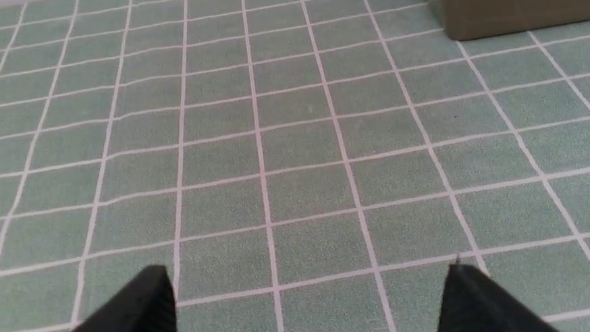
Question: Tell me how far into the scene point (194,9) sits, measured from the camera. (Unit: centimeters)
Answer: 50.0 centimeters.

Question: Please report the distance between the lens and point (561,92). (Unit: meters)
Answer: 0.366 meters.

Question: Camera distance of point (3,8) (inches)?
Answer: 21.4 inches.

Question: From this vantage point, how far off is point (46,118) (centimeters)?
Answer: 41.2 centimeters.

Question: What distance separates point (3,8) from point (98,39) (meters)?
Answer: 0.127 meters.

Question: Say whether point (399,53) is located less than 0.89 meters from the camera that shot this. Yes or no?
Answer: Yes.

